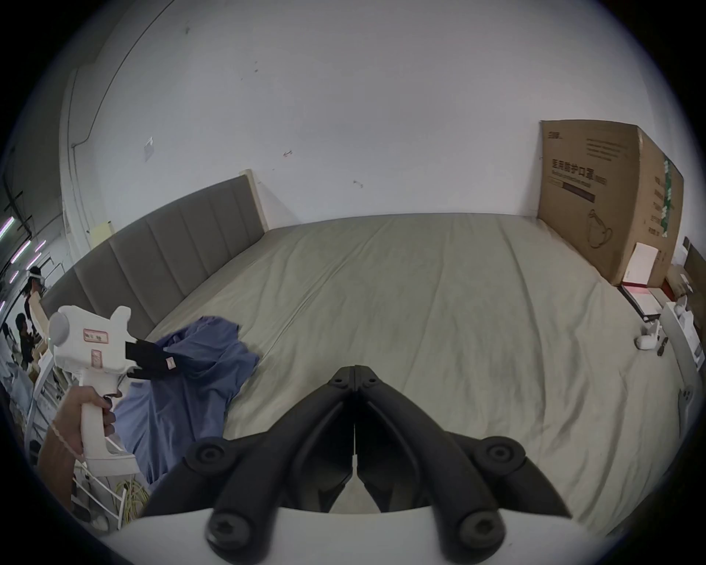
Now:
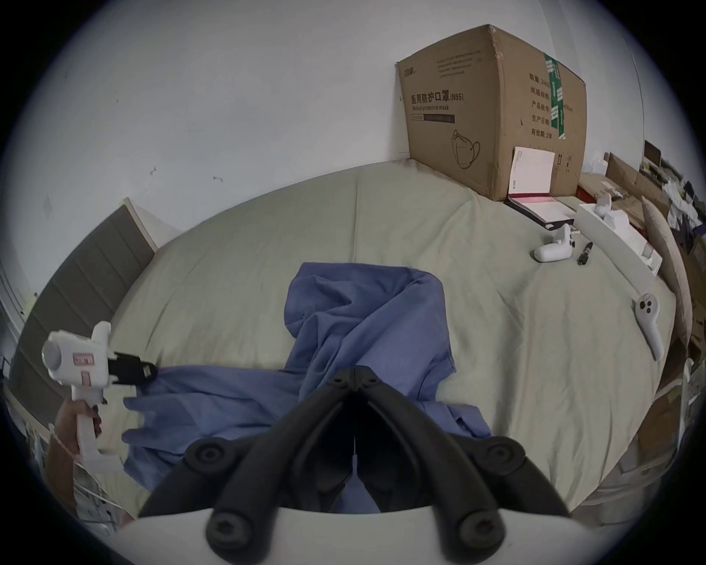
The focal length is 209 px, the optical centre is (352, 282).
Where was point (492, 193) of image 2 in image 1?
[612, 278]
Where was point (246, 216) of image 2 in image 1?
[392, 232]
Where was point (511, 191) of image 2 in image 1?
[624, 279]
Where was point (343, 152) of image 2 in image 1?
[483, 196]
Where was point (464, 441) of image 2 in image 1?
on the gripper
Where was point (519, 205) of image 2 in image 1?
[628, 294]
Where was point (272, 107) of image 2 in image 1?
[428, 132]
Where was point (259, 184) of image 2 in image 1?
[398, 202]
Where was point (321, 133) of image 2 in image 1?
[469, 172]
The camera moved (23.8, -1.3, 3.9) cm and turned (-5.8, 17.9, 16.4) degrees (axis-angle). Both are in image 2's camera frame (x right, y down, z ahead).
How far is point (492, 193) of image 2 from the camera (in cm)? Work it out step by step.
In image 1: (612, 278)
Lens distortion: too large to triangulate
Estimated depth ≈ 44.6 cm
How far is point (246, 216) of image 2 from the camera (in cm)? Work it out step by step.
In image 1: (392, 232)
Lens distortion: too large to triangulate
Estimated depth ≈ 67.6 cm
